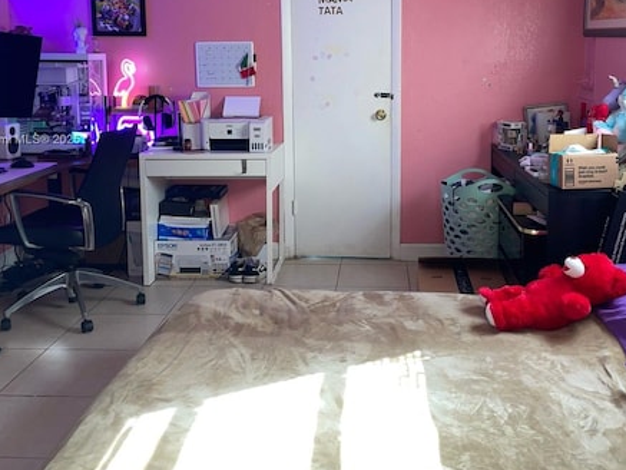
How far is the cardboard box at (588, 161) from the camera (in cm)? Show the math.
Edges: (549, 165), (618, 165)
Physical size ≈ 31.1 cm
Apparent size = 618 - 549 = 69 px
Focal length ≈ 650 px
Depth = focal length · physical size / apparent size = 650 · 31.1 / 69 = 293.0 cm
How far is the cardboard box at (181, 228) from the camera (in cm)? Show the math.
Edges: (157, 227), (212, 228)
Physical size ≈ 34.6 cm
Apparent size = √((212 - 157)² + (228 - 227)²) = 55 px
Depth = focal length · physical size / apparent size = 650 · 34.6 / 55 = 408.9 cm
